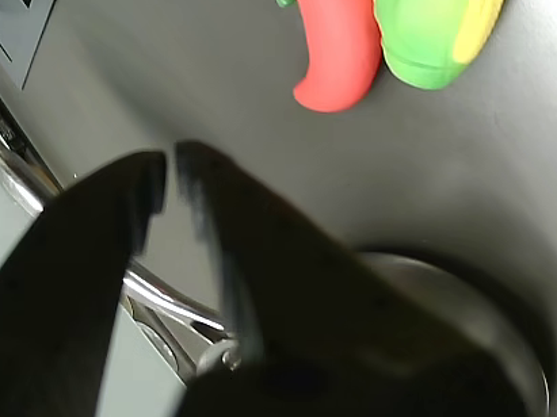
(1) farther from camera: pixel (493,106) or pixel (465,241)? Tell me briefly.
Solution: Probably pixel (465,241).
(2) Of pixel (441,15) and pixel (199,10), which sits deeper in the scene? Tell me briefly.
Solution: Farther: pixel (199,10)
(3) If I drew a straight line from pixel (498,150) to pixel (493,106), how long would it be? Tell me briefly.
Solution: 0.9 in
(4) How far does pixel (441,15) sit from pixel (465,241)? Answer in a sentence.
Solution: That's roughly 5.4 in.
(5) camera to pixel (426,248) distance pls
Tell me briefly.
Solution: Somewhere near 12.3 in.
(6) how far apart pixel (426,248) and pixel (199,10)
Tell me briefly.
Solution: Approximately 7.4 in.
